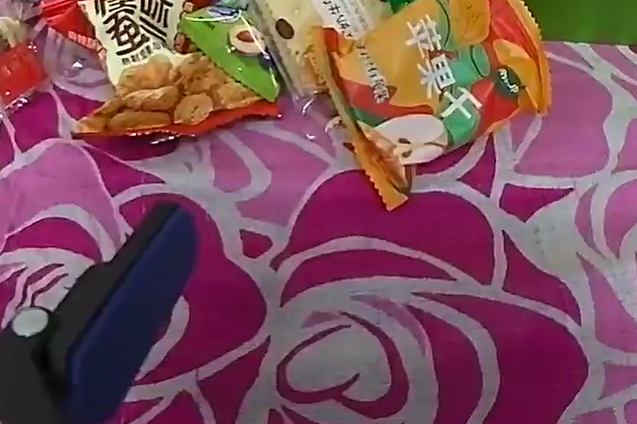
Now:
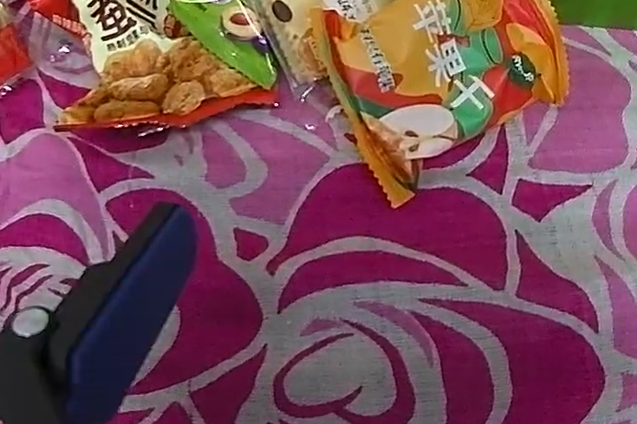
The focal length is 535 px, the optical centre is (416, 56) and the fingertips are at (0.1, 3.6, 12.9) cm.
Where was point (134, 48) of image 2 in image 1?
[148, 63]
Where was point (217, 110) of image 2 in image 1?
[224, 120]
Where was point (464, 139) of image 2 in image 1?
[455, 147]
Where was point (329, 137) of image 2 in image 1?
[329, 145]
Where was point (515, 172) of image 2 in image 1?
[502, 177]
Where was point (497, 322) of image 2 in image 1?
[485, 314]
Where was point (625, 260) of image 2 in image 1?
[605, 256]
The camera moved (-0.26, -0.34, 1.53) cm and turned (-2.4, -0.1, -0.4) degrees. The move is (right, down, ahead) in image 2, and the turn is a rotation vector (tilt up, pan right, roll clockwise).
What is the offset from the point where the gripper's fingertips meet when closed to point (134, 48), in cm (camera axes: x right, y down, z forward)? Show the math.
In image 1: (148, 63)
Lens distortion: too large to triangulate
Depth by eye ≈ 16.9 cm
Right of the camera ≈ -9.9 cm
Down from the camera ≈ -0.2 cm
From the fingertips = (right, down, depth) − fingertips = (-9.9, -0.2, 16.9) − (0.1, 3.6, 12.9) = (-10.0, -3.8, 4.0) cm
Between the fingers? no
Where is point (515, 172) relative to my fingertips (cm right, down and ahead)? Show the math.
In image 1: (502, 177)
Lens distortion: small
Without the rotation = (502, 177) rotated by (2.4, 0.1, 0.4) degrees = (501, 154)
Disparity in y = 154 − 172 = -18 px
Pixels from centre = 154 − 56 = 98 px
Depth = (focal length × move down − pixels from centre × move ahead) ÷ disparity = (535 × (-0.34) − 98 × 1.53) ÷ (-18) = (-181.9 − 149.94) ÷ (-18) = -331.84 ÷ (-18) = 18.4 cm
Right of the camera = (x − centre x) × depth ÷ focal length = (515 − 416) × 18.4 ÷ 535 = 3.4 cm
Down from the camera = (y − centre y) × depth ÷ focal length = (172 − 56) × 18.4 ÷ 535 = 4.0 cm
From the fingertips = (right, down, depth) − fingertips = (3.4, 4.0, 18.4) − (0.1, 3.6, 12.9) = (3.3, 0.4, 5.5) cm
Between the fingers? no
